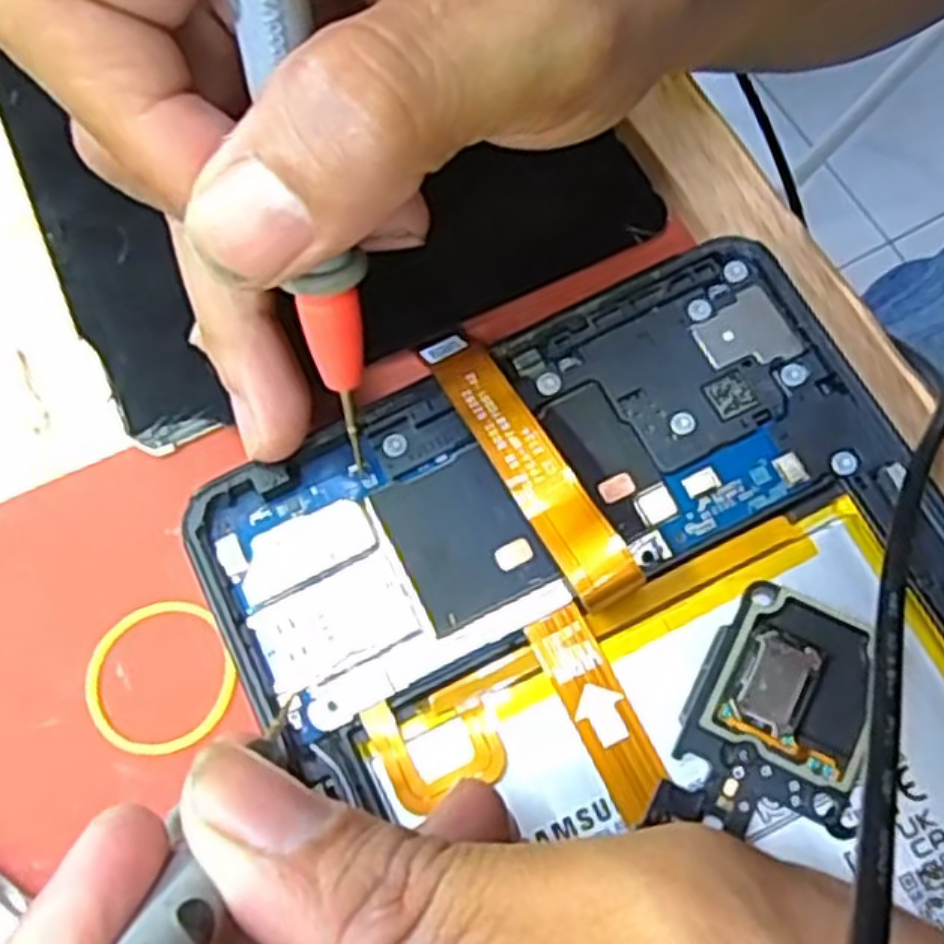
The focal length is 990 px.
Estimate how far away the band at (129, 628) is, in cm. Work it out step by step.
Opposite edges: (160, 601), (160, 758)
True span ~ 2.8 cm
Span in the image = 758 - 601 = 157 px
Distance = focal length * true span / span in the image = 990 * 2.8 / 157 = 17.7 cm
